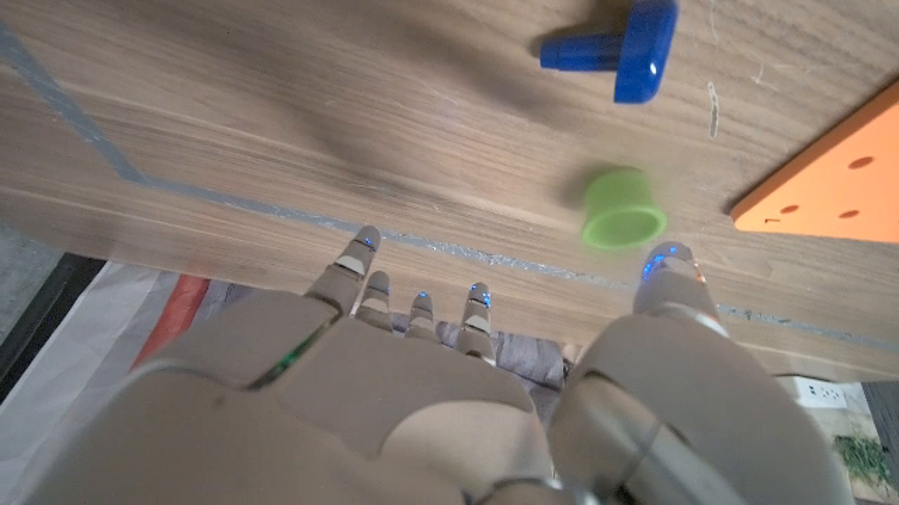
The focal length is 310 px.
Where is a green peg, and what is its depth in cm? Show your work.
Location: (622, 208)
Edge pixels: (624, 169), (624, 247)
Span in pixels = 247 − 169 = 78 px
Real span ≈ 4.9 cm
Distance from the camera = focal length × real span ÷ span in pixels = 310 × 4.9 ÷ 78 = 19.5 cm
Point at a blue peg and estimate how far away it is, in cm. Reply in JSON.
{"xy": [618, 41], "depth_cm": 12.7}
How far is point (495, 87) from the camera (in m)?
0.164
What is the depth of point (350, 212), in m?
0.278
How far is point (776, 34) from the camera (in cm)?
13.1
